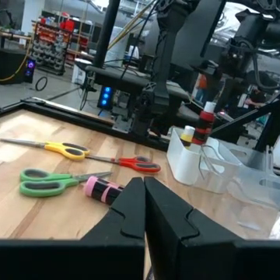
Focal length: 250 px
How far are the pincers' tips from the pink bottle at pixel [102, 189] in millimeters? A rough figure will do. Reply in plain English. About 302 mm.
